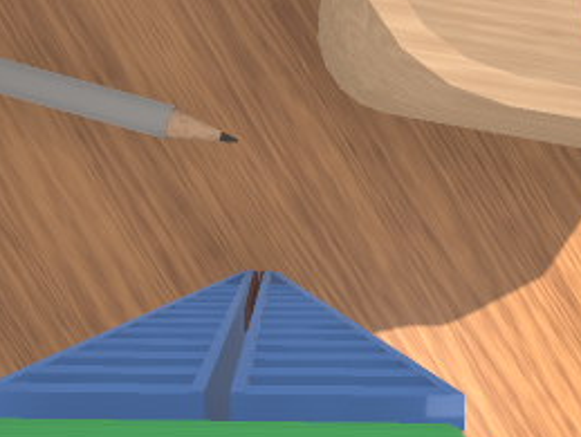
Looking through the camera, the pen near (61, 93) is about 12 cm away.
The estimated distance from the pen near (61, 93) to point (286, 57) is 6 cm.
Point (234, 205) is at a depth of 14 cm.
The camera's distance to point (216, 54) comes out to 13 cm.
